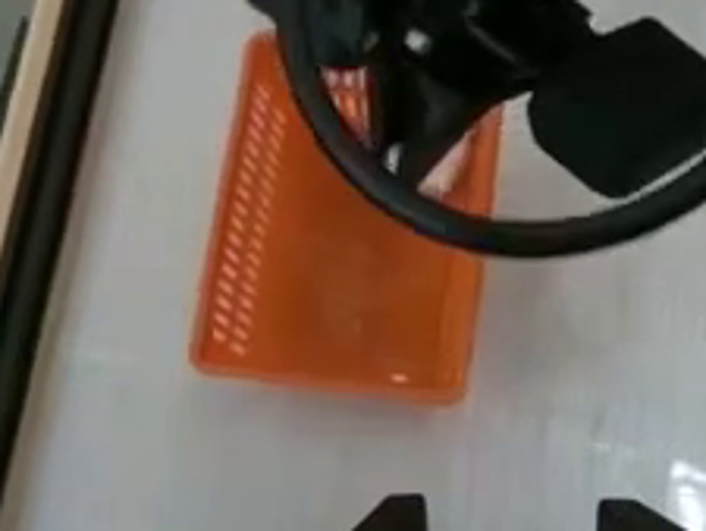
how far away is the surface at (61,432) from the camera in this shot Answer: Estimated at 18.5 inches.
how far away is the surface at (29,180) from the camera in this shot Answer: Estimated at 19.3 inches.
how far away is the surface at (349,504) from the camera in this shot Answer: Estimated at 17.6 inches.
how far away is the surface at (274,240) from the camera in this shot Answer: Estimated at 19.0 inches.
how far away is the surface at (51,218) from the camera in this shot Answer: Estimated at 19.4 inches.
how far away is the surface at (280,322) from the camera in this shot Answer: Estimated at 18.5 inches.
